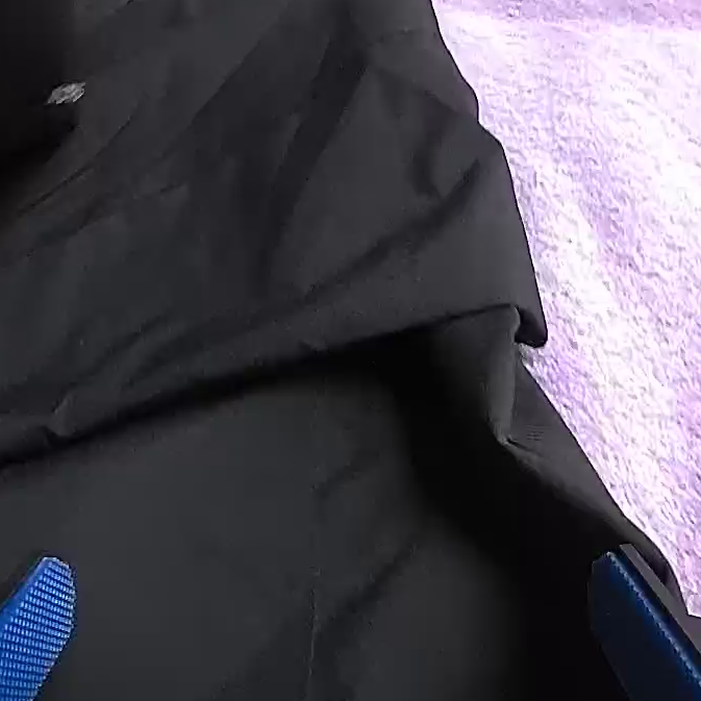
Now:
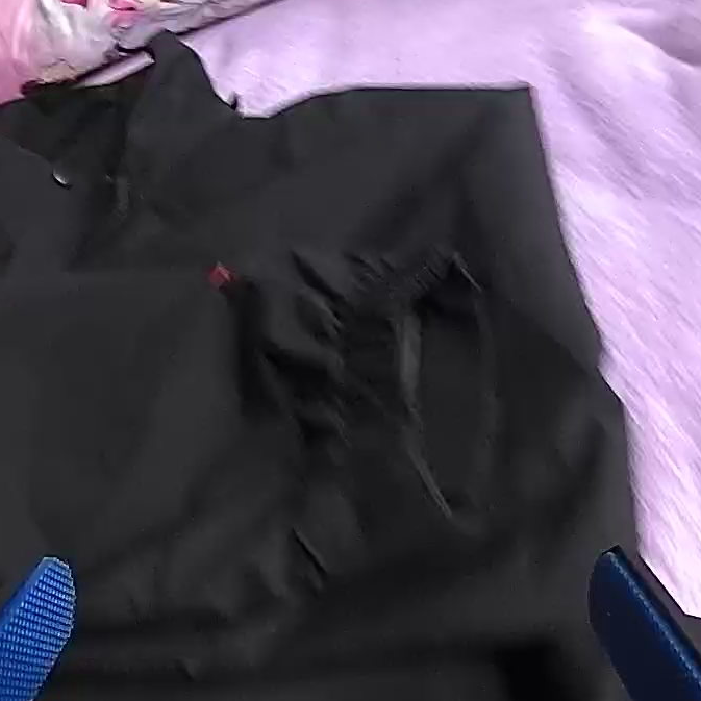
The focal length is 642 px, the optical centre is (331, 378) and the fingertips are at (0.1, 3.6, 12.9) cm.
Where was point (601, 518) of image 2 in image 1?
[477, 220]
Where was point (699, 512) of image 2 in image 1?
[593, 242]
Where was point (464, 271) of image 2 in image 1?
[346, 77]
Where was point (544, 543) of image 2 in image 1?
[424, 250]
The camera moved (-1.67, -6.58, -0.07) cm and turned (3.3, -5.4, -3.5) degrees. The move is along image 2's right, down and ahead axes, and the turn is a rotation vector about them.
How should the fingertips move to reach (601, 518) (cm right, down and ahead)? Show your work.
In image 1: (477, 220)
Lens distortion: large, but it mostly cancels out here
Corrected for the turn = (477, 220) rotated by (-3.3, 5.4, 3.5) degrees = (548, 266)
Shift in y = 266 - 518 = -252 px
Pixels from centre = 266 - 378 = -112 px
Depth = (focal length × move down - pixels from centre × move ahead) / shift = (642 × (-6.58) - (-112) × (-0.07)) / (-252) = (-4224.36 - 7.84) / (-252) = -4232.2 / (-252) = 16.8 cm
Right of the camera ≈ 7.7 cm
Down from the camera ≈ 4.0 cm
From the fingertips = (right, down, depth) - fingertips = (7.7, 4.0, 16.8) - (0.1, 3.6, 12.9) = (7.6, 0.4, 3.9) cm
Would the fingertips close on that exact spot? no
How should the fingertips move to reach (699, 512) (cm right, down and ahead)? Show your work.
In image 1: (593, 242)
Lens distortion: too large to triangulate
Depth ≈ 16.7 cm
Right of the camera ≈ 11.1 cm
Down from the camera ≈ 4.0 cm
From the fingertips = (right, down, depth) - fingertips = (11.1, 4.0, 16.7) - (0.1, 3.6, 12.9) = (11.0, 0.4, 3.8) cm
Would the fingertips close on that exact spot? no
